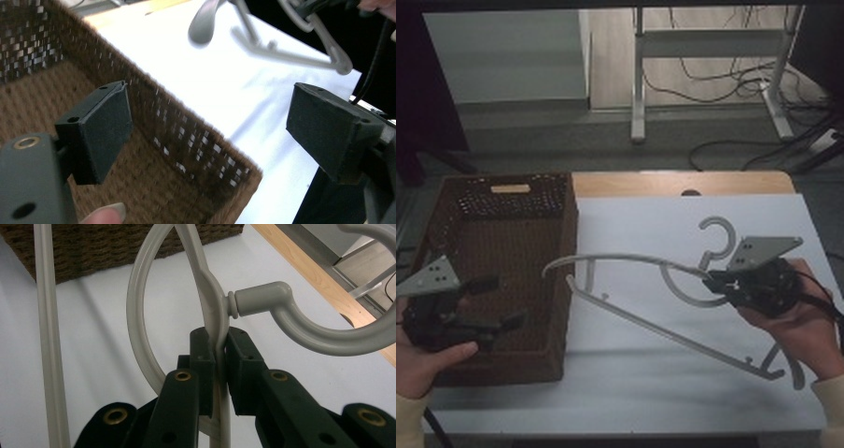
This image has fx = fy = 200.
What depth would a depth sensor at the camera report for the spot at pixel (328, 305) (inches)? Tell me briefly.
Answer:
Somewhere near 14.8 inches.
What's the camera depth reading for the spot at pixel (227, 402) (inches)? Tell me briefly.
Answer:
Somewhere near 3.7 inches.
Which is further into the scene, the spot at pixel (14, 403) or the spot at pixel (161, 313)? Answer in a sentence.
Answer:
That's the spot at pixel (161, 313).
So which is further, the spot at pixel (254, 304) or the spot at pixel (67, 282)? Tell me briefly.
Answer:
Probably the spot at pixel (67, 282).
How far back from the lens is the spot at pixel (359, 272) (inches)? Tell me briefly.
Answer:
Close to 59.6 inches.
